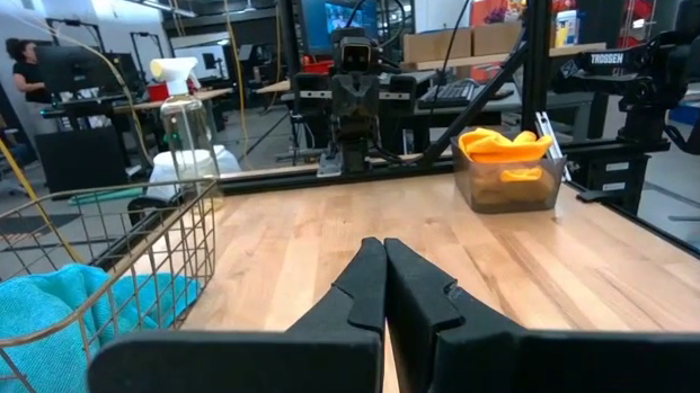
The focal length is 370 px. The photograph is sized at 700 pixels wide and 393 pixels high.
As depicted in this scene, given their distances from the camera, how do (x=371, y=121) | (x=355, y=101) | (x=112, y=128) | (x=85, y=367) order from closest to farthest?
(x=85, y=367)
(x=355, y=101)
(x=371, y=121)
(x=112, y=128)

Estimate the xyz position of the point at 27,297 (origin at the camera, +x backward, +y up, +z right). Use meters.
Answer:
(-0.291, -0.082, -0.260)

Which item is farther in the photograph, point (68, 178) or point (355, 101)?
point (68, 178)

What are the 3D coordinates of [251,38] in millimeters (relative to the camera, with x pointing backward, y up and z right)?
(-5022, 2175, -1350)

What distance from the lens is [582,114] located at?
2.87 meters

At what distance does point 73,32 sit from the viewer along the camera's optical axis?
4346 millimetres

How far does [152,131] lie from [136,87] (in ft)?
1.76

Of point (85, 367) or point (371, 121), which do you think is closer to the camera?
point (85, 367)

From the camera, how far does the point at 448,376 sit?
0.06m

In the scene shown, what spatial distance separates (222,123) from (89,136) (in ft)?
6.15

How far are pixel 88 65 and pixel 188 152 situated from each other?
3970 millimetres

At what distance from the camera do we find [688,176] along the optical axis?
2.90m

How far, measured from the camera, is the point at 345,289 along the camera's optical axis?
7.4cm

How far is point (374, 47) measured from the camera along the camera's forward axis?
1.892 ft

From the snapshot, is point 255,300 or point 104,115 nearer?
point 255,300

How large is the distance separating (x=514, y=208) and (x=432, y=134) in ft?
2.13

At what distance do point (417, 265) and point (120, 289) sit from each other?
0.38m

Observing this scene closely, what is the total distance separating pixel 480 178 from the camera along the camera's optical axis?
53.4 centimetres

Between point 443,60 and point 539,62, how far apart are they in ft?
6.41

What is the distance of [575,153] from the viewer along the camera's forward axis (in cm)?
74.9

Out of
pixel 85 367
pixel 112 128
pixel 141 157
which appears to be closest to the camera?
pixel 85 367

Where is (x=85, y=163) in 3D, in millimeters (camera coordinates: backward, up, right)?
(-3674, 332, -2689)

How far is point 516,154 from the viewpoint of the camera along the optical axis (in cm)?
55.0
